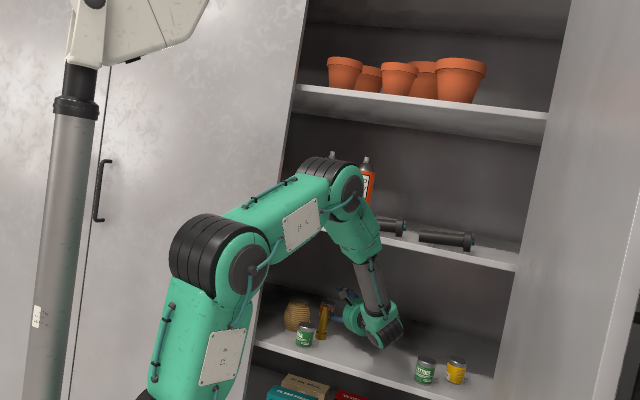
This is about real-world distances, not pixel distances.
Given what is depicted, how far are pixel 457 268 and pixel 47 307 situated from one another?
1.331 metres

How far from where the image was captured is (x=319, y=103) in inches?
54.98

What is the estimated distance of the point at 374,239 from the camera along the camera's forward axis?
38.54 inches

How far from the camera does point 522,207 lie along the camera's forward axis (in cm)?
155.9

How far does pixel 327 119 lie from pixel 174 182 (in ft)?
2.317

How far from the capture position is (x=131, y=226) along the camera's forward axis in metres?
1.331

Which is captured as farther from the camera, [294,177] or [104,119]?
[104,119]

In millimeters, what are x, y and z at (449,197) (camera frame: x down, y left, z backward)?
(-9, -472, -1631)

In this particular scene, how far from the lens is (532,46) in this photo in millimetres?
1536

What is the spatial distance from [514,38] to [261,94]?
0.946 meters

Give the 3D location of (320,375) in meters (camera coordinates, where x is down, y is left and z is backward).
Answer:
(0.705, -0.002, -1.799)

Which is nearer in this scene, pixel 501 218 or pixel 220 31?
pixel 220 31

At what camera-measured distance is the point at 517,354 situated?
2.666ft

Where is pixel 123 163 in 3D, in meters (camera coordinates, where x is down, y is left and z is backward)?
(-0.109, 0.585, -1.333)

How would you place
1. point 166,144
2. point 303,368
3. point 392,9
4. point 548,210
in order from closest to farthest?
point 548,210, point 166,144, point 392,9, point 303,368

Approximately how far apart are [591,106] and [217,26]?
956 millimetres

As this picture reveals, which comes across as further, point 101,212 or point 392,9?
point 392,9

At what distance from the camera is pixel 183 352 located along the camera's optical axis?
63.0cm

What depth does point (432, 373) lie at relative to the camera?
1.156 metres

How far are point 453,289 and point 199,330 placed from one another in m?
1.216

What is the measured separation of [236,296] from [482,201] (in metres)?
1.189

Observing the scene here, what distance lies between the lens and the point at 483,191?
1.596m

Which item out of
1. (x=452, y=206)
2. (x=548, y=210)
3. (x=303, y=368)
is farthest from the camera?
(x=303, y=368)
